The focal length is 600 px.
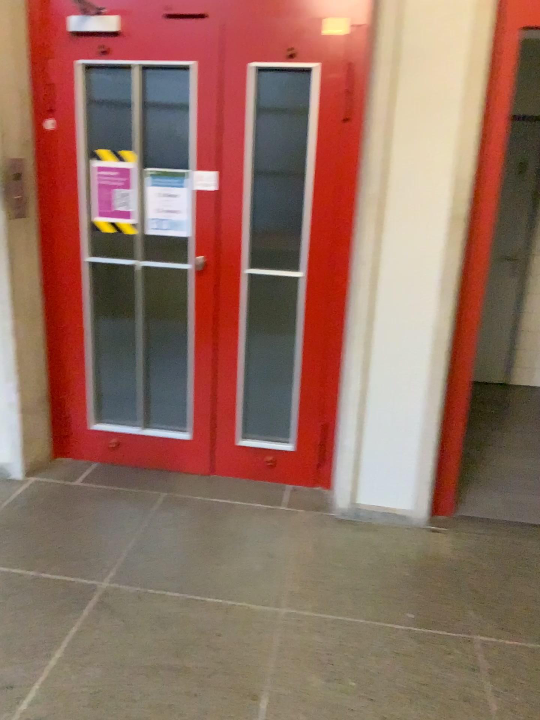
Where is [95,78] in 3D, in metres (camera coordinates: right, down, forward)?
(-0.77, -1.22, 2.68)

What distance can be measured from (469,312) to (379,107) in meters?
0.90

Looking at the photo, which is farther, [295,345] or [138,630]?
[295,345]

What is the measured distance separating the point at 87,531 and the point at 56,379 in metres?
0.90

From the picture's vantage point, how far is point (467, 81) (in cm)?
221

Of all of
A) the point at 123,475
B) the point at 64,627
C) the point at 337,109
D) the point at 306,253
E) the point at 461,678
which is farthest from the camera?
the point at 123,475

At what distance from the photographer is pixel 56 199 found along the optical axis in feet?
9.31

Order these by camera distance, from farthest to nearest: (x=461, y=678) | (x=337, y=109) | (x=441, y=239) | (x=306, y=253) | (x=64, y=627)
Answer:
(x=306, y=253), (x=337, y=109), (x=441, y=239), (x=64, y=627), (x=461, y=678)

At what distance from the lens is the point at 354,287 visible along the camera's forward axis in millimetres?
2504

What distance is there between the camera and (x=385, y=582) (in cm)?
231

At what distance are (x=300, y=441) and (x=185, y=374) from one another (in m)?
0.66

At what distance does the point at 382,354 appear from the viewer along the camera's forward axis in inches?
101

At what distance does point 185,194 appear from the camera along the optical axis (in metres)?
2.76

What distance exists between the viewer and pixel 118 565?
2.33 metres

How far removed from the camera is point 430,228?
2.40m

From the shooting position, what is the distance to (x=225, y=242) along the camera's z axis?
9.10 ft

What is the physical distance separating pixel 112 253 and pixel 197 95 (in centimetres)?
83

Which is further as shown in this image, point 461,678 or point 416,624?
point 416,624

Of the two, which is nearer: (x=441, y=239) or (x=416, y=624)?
(x=416, y=624)

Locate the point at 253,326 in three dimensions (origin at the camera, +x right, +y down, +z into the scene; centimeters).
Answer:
(-8, -12, 287)

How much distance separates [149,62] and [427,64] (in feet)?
3.89

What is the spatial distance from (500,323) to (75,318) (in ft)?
11.0

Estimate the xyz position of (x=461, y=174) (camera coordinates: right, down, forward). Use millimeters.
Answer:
(737, -681, 2299)
